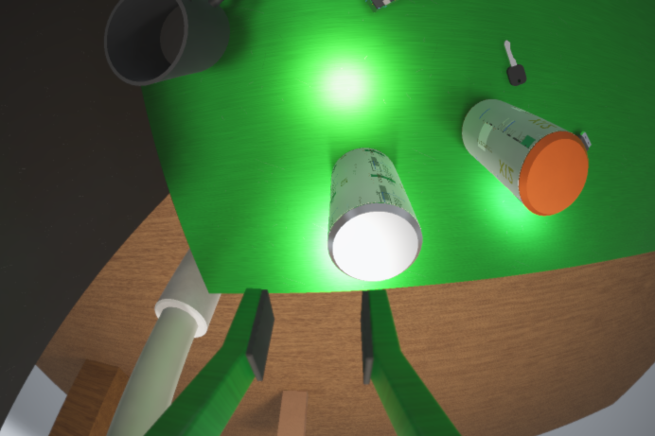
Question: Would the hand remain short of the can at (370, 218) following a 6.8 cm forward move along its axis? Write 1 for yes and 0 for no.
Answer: 1

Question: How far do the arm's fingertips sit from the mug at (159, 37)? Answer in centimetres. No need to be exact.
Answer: 29 cm

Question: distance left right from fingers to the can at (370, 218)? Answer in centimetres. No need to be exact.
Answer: right by 3 cm

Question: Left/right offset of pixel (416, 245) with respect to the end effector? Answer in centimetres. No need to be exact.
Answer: right by 6 cm

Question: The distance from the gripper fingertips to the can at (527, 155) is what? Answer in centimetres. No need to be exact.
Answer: 16 cm

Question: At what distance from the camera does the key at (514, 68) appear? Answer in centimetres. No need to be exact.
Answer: 23 cm

